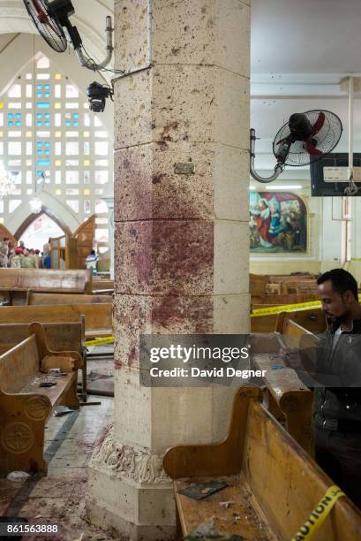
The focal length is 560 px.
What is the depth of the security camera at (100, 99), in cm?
534.4
